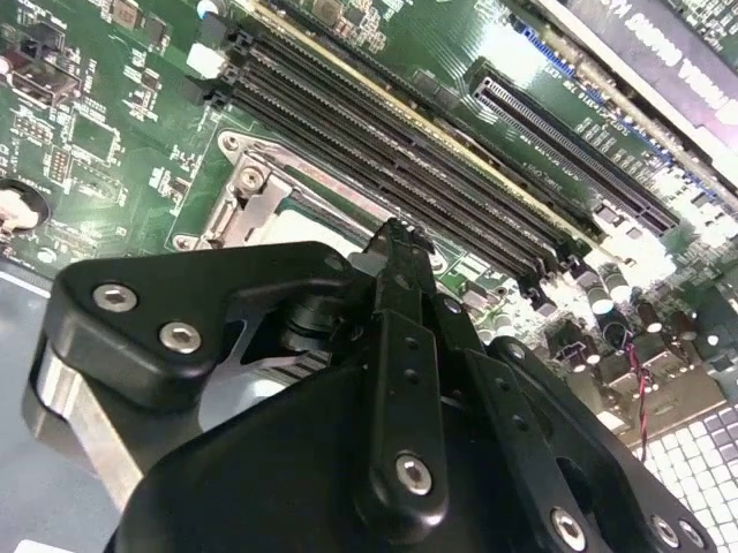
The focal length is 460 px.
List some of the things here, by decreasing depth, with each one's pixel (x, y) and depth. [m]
1. red and black wire: [644, 376], 0.205 m
2. white grid panel: [698, 462], 0.177 m
3. black memory slot: [345, 160], 0.163 m
4. black memory slot: [298, 97], 0.151 m
5. black memory slot: [332, 85], 0.148 m
6. black memory slot: [358, 59], 0.143 m
7. black expansion slot: [356, 58], 0.143 m
8. black expansion slot: [488, 85], 0.136 m

